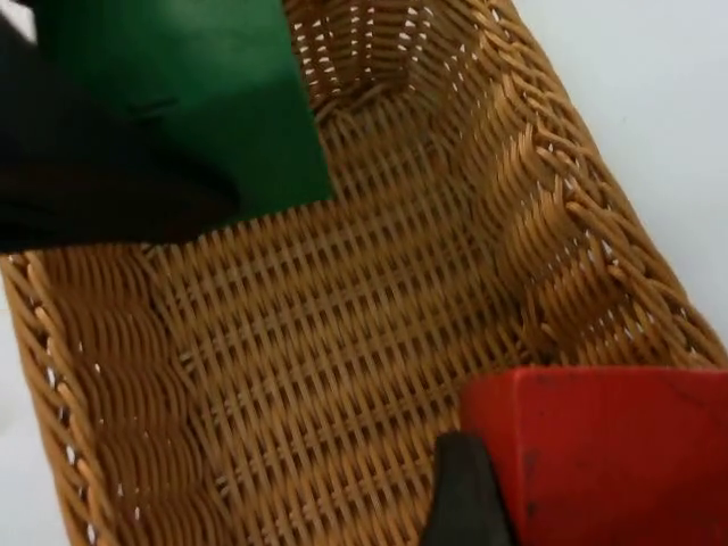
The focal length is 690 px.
> Less than 91 millimeters from the camera: is that where the green cube at (182, 101) is?
(1) Yes (2) No
(2) No
> Measure the straight-line distance from the red cube at (615, 456) to the green cube at (182, 101).
(1) 45 millimeters (2) 92 millimeters (3) 22 millimeters (4) 11 millimeters
(2) 92 millimeters
> How far away does the red cube at (615, 456) sit from the point where this was shot?
(1) 48 millimeters (2) 357 millimeters (3) 183 millimeters (4) 94 millimeters
(4) 94 millimeters
> What is the range offset of the basket floor at (342, 341) behind the surface at (105, 54)?
(1) 82 millimeters (2) 46 millimeters (3) 144 millimeters (4) 26 millimeters
(3) 144 millimeters
> From the camera's point of view, how much farther is the surface at (458, 176) than the surface at (538, 193)?
(1) 77 millimeters (2) 40 millimeters
(2) 40 millimeters
